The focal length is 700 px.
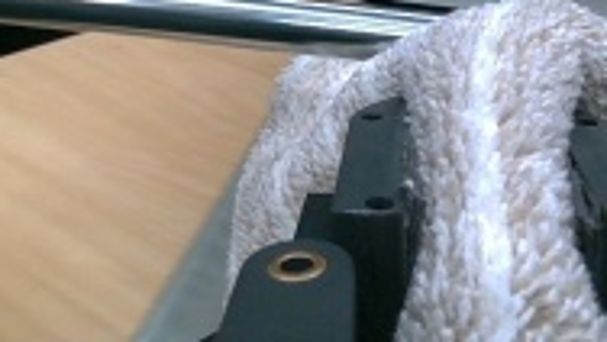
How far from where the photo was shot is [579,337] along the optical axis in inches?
2.86

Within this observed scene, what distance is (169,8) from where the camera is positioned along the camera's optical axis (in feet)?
0.434

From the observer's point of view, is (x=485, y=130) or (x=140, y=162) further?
(x=140, y=162)

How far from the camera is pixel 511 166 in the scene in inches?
3.38

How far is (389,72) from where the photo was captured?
0.355ft

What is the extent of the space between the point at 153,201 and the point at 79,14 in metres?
0.281

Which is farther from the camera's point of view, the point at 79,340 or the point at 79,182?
the point at 79,182

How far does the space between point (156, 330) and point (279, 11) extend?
0.239 metres

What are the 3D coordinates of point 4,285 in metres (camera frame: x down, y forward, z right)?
(0.052, 0.353, -0.136)

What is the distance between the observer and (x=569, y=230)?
0.081 meters

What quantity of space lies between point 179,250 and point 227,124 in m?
0.134

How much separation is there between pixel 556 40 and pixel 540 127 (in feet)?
0.058

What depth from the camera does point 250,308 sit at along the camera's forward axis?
0.222 ft

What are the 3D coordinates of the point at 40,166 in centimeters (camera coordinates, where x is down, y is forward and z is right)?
(-0.4, 44.2, -15.2)

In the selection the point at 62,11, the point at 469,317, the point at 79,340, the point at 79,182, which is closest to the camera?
the point at 469,317

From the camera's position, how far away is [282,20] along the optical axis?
0.372 feet

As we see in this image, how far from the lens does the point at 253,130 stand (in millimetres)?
479

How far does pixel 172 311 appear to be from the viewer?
0.335m

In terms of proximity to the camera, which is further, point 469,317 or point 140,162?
point 140,162

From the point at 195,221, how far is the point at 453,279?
0.325 meters

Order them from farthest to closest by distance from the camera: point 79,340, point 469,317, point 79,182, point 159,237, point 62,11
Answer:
1. point 79,182
2. point 159,237
3. point 79,340
4. point 62,11
5. point 469,317

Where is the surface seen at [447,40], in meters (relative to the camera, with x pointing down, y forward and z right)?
(-0.019, 0.100, 0.021)
